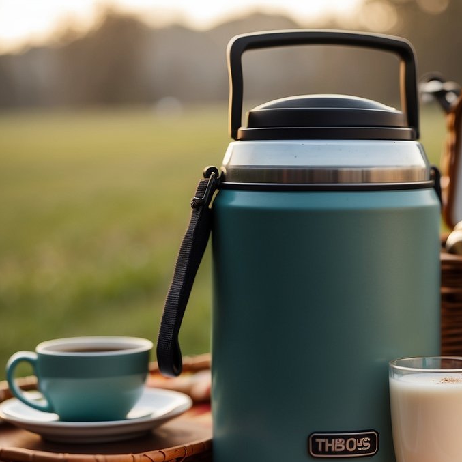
Looking at this picture, how long is the white saucer at (98, 430)?
a) 9.1 centimeters b) 15.1 centimeters
b) 15.1 centimeters
Give the 3D distance separating the white saucer at (98, 430) and the clear glass mug at (445, 435).
a) 93.5 centimeters b) 51.0 centimeters c) 15.2 centimeters d) 27.9 centimeters
d) 27.9 centimeters
What's the depth of the white saucer at (98, 430) in this frame?
a) 53.0 centimeters b) 190.5 centimeters c) 100.5 centimeters
c) 100.5 centimeters
how long the teal ceramic cup at (86, 377) in real life
a) 11.1 centimeters b) 18.0 centimeters c) 29.2 centimeters
a) 11.1 centimeters
